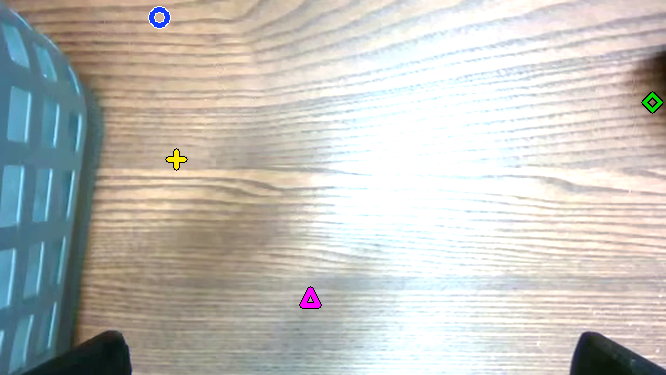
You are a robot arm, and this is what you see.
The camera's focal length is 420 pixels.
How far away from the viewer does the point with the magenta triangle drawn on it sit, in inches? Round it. 11
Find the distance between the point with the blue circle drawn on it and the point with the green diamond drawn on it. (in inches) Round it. 13
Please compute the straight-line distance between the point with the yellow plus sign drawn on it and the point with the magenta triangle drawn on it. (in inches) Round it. 5
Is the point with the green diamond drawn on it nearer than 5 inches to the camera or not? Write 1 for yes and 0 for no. 0
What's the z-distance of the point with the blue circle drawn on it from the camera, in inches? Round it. 11
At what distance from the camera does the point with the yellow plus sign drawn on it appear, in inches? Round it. 11
